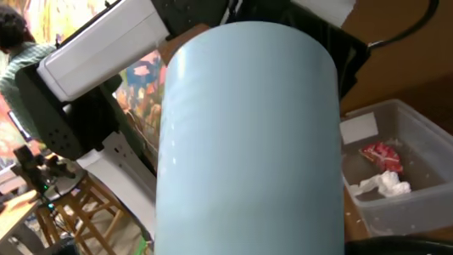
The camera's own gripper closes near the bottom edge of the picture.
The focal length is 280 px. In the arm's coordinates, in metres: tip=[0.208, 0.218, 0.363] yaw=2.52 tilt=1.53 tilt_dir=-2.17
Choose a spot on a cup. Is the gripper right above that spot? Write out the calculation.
Cup: pixel (251, 153)
Spot straight below the gripper: below the picture
Offset right in the picture ≈ 0.028 m
Offset up in the picture ≈ 0.002 m
Picture right, in the arm's axes = (cos(yaw), sin(yaw)) = (cos(2.52), sin(2.52)) = (-0.813, 0.582)
Picture up, in the arm's axes = (-sin(yaw), cos(yaw)) = (-0.582, -0.813)
Move = offset right · picture right + offset up · picture up = 0.028 · (-0.813, 0.582) + 0.002 · (-0.582, -0.813) = (-0.024, 0.015) m
New position = tip + move = (0.208, 0.218) + (-0.024, 0.015) = (0.184, 0.233) m
Length of the move = √((-0.024)² + 0.015²) = 0.028 m
Lined up (within 0.02 m)? 0.028 ≥ 0.02, so no
